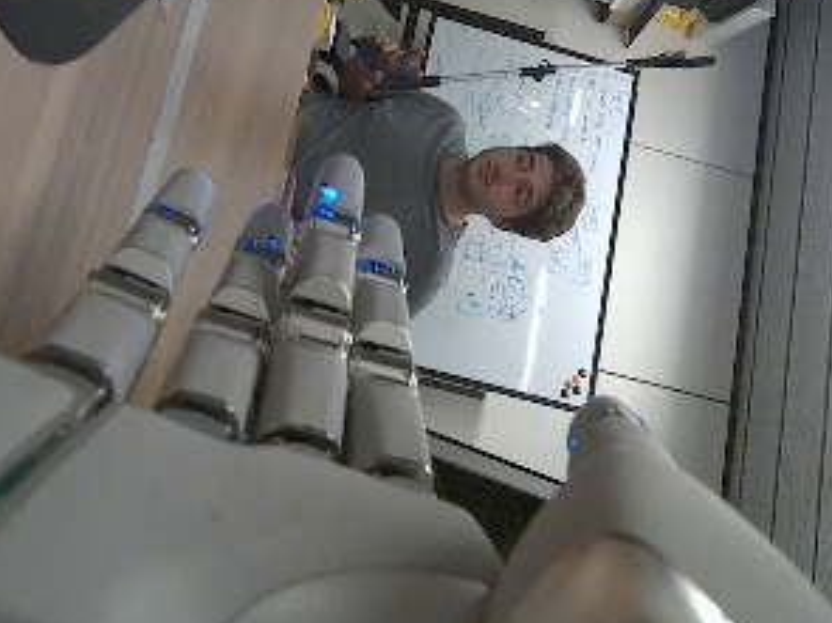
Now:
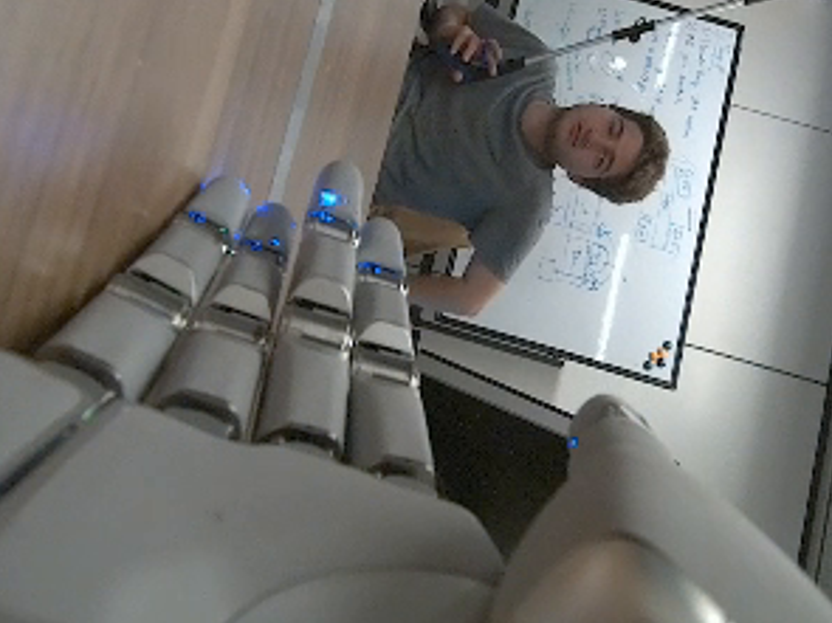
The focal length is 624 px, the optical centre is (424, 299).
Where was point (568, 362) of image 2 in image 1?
[488, 393]
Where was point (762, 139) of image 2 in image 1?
[661, 175]
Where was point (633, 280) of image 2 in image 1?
[548, 311]
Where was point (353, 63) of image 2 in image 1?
[223, 118]
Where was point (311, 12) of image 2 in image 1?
[161, 77]
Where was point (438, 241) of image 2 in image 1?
hidden
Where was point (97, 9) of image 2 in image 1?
out of view
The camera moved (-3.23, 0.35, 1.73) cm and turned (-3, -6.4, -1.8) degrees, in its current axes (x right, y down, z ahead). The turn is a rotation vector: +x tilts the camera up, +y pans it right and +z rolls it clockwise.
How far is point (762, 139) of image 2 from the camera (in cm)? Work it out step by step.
In image 1: (661, 175)
Lens distortion: small, but non-square pixels can throw off triangulation
Estimated depth ≈ 264.6 cm
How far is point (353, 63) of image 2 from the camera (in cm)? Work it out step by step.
In image 1: (223, 118)
Lens distortion: small, but non-square pixels can throw off triangulation
Estimated depth ≈ 34.2 cm
